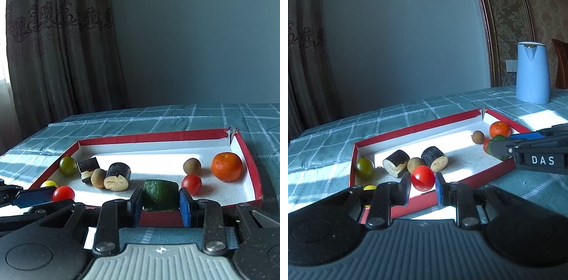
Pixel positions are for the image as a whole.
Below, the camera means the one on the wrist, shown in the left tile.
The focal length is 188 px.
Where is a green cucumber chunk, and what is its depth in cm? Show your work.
Position in the image: (159, 193)
Endpoints: (161, 179), (161, 211)
Apparent size = 211 - 179 = 32 px
Physical size ~ 2.3 cm
Depth = focal length * physical size / apparent size = 188 * 2.3 / 32 = 13.5 cm
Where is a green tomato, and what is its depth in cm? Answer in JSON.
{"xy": [67, 165], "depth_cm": 30.0}
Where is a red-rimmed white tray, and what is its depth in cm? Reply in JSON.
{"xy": [153, 136], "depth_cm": 35.1}
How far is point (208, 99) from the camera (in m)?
1.130
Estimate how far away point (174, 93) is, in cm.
121.8
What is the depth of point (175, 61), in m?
1.114
